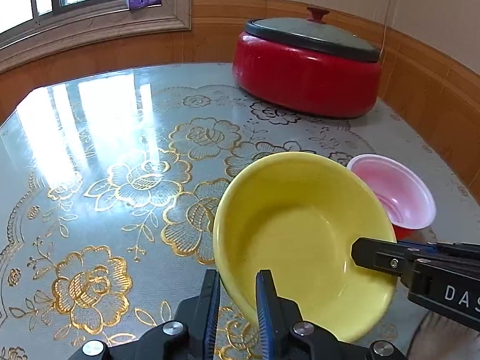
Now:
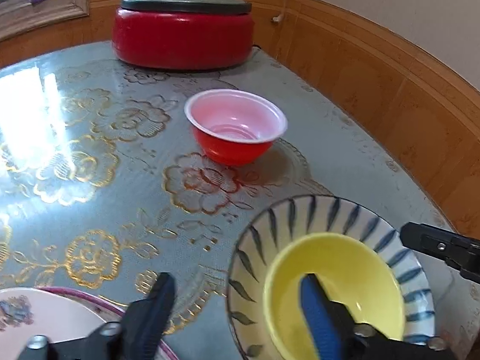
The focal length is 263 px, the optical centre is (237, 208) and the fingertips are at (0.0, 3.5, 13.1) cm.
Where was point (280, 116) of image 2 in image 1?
[428, 196]
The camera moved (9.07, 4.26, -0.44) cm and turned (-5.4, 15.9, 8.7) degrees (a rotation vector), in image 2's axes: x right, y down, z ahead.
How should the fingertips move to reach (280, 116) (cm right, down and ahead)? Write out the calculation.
Match in image 1: (428, 196)
Lens distortion: too large to triangulate
Depth by eye ≈ 30.1 cm
Right of the camera ≈ 5.2 cm
Down from the camera ≈ -11.2 cm
From the fingertips = (right, down, depth) − fingertips = (5.2, -11.2, 30.1) − (0.0, 3.5, 13.1) = (5.2, -14.7, 17.0) cm
Between the fingers? no
